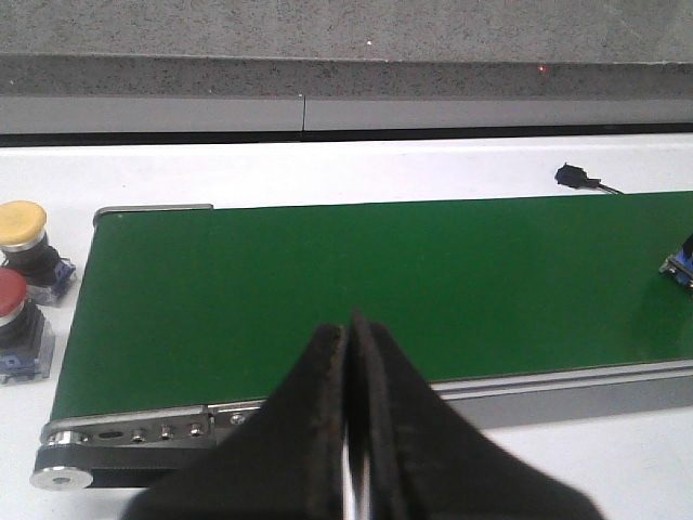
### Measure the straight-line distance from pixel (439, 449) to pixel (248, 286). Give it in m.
Best guess: 0.276 metres.

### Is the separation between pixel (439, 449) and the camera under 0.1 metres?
yes

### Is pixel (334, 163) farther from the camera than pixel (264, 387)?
yes

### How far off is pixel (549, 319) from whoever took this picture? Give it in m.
Looks like 0.337 metres.

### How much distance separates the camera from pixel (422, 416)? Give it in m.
The camera is 0.078 metres from pixel (422, 416).

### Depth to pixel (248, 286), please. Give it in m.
Roughly 0.335 metres from the viewpoint.

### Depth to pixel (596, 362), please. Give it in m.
Somewhere near 0.318 metres.

